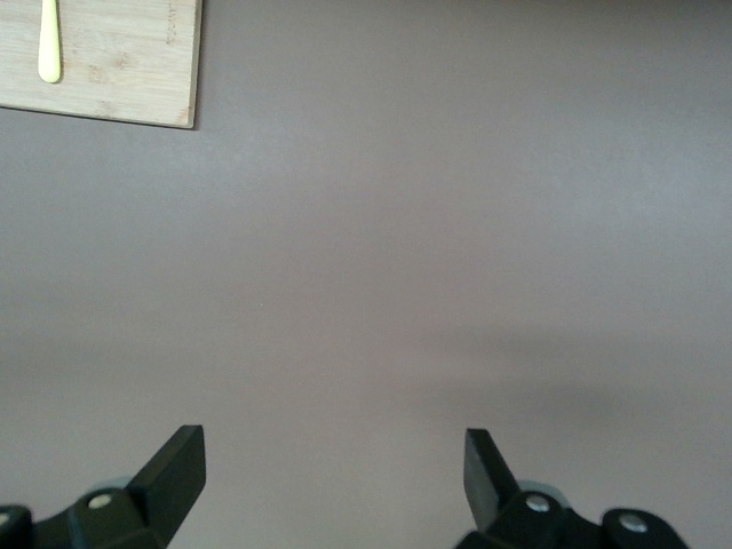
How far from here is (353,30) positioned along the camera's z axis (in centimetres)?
51.1

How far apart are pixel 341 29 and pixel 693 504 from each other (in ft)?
2.496

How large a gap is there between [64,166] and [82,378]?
270mm

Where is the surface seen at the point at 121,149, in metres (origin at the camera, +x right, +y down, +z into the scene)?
(-0.300, -0.154, 0.532)

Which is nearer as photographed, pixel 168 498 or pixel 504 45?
pixel 168 498

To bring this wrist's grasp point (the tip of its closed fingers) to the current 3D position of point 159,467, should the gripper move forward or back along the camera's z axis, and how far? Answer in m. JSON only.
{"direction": "back", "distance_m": 0.042}

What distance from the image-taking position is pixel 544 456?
1.910 ft

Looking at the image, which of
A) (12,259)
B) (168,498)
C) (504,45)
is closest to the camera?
(168,498)

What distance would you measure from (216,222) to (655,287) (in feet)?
1.814

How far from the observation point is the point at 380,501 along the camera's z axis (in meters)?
0.594

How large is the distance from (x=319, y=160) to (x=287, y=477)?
0.416 m

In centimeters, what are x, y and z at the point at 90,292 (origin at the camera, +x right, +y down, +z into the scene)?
(-35.3, 2.0, 55.7)

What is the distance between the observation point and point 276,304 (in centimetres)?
55.8

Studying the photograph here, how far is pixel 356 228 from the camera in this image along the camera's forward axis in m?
0.543

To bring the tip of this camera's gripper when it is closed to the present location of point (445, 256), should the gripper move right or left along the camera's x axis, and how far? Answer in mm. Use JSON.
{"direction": "right", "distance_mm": 105}

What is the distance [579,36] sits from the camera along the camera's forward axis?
0.510m

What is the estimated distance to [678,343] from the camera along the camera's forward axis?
0.560m

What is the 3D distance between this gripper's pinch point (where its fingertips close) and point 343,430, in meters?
0.441

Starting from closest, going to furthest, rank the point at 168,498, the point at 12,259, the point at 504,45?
the point at 168,498, the point at 504,45, the point at 12,259

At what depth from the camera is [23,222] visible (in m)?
0.546

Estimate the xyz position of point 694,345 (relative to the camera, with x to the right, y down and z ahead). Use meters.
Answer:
(0.417, 0.089, 0.560)

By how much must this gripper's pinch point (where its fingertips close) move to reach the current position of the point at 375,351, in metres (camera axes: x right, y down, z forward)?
(0.019, 0.036, 0.401)

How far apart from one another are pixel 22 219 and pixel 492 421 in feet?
2.126

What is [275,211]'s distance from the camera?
0.541 metres

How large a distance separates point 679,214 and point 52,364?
81.7 cm

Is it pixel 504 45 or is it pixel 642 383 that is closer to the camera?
pixel 504 45

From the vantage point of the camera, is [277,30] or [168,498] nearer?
[168,498]
